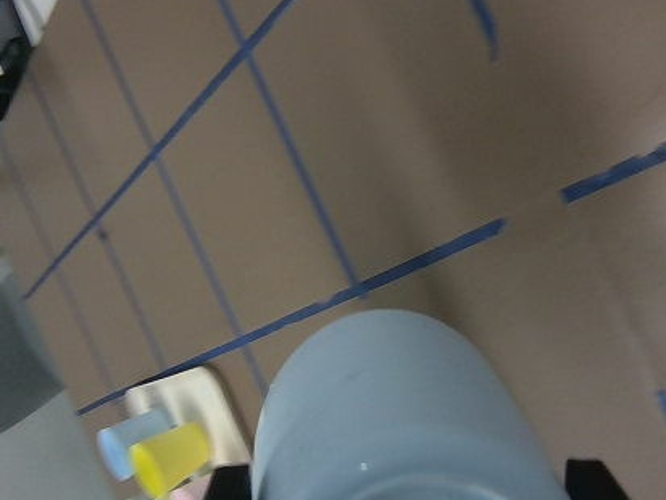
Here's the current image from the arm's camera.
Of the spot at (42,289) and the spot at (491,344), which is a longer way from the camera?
spot at (42,289)
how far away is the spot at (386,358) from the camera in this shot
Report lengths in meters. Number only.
0.170
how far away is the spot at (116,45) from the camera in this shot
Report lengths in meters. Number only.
0.844
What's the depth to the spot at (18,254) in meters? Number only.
1.391
